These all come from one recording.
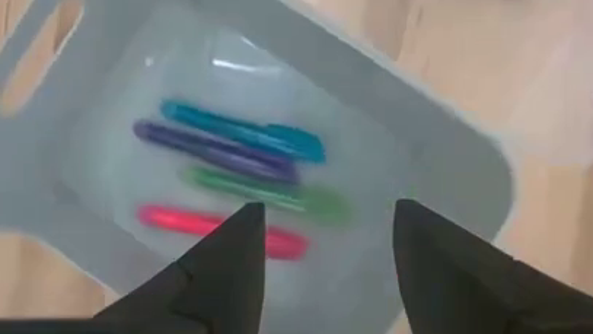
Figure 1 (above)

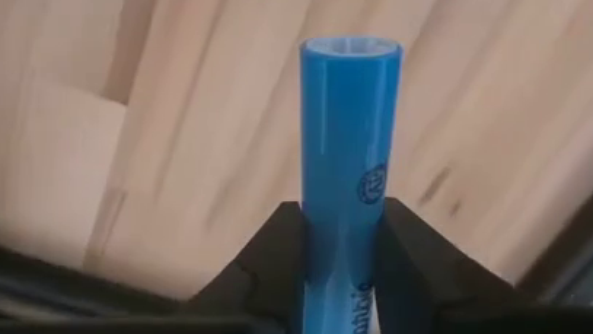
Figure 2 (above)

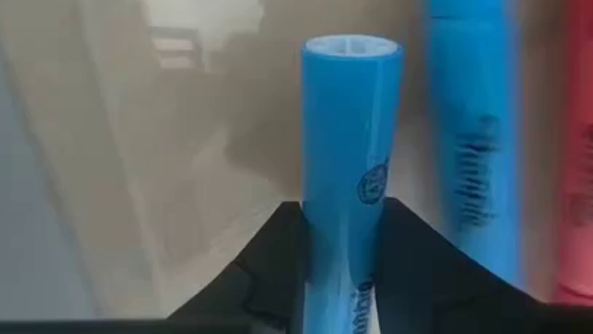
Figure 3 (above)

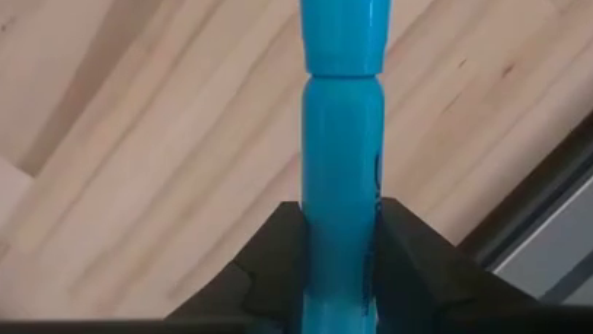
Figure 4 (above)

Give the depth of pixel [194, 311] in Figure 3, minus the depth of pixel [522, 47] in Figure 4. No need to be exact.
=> -23 centimeters
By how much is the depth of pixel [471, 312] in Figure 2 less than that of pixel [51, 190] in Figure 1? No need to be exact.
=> 17 centimeters
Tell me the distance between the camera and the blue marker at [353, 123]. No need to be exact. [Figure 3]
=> 8 centimeters
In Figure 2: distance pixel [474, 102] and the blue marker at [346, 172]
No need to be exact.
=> 17 centimeters
